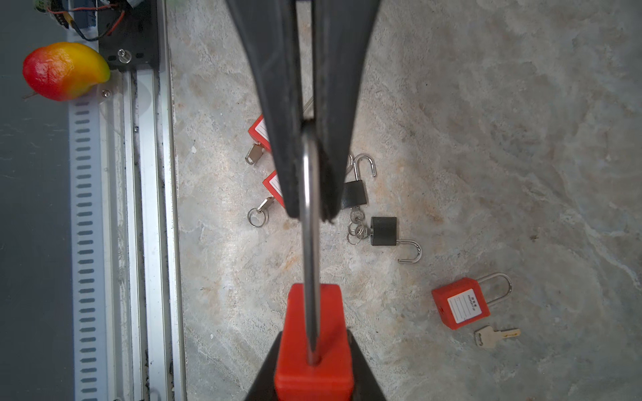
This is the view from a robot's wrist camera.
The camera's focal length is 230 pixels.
<question>If the red padlock @ (295,329) were stacked directly on top of the loose brass key @ (496,336), which way would the red padlock @ (295,329) have to shift sideways in the image: right or left?</question>
<answer>Right.</answer>
<question>Turn this photo 90° to the right: does the red padlock @ (295,329) end up above or below the loose brass key @ (496,336)?</question>
<answer>Above.</answer>
<question>If a portrait-mode effect kept the foreground crisp and blurred the background, which of the loose brass key @ (496,336) or the red padlock @ (295,329) would end up blurrier?</question>
<answer>The loose brass key.</answer>
